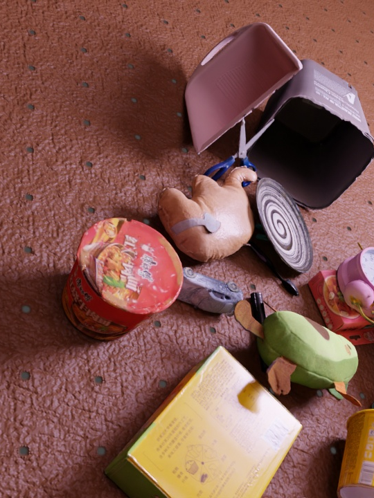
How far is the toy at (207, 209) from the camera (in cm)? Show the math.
Edge pixels: (157, 213), (253, 213)
True size across the line of sight ≈ 15.3 cm
Apparent size = 253 − 157 = 96 px
Focal length ≈ 640 px
Distance = focal length × true size / apparent size = 640 × 15.3 / 96 = 102.0 cm
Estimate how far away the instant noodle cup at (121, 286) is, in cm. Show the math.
Edge pixels: (113, 217), (113, 340)
True size across the line of sight ≈ 15.7 cm
Apparent size = 340 − 217 = 123 px
Distance = focal length × true size / apparent size = 640 × 15.7 / 123 = 81.7 cm
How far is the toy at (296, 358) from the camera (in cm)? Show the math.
Edge pixels: (237, 321), (357, 352)
True size across the line of sight ≈ 18.0 cm
Apparent size = √((357 − 237)² + (352 − 321)²) = 124 px
Distance = focal length × true size / apparent size = 640 × 18.0 / 124 = 92.9 cm
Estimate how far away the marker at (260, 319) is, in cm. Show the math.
Edge pixels: (252, 292), (265, 371)
True size across the line of sight ≈ 12.1 cm
Apparent size = √((265 − 252)² + (371 − 292)²) = 80 px
Distance = focal length × true size / apparent size = 640 × 12.1 / 80 = 96.8 cm
